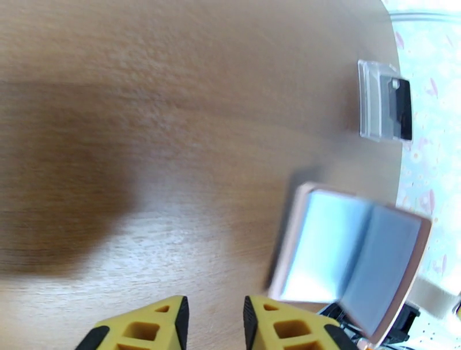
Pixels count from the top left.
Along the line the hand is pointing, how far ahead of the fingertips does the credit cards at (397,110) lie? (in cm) 21.2 centimetres
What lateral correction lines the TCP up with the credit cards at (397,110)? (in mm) right: 248 millimetres
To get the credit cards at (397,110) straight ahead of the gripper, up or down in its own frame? up
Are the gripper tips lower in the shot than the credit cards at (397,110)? yes
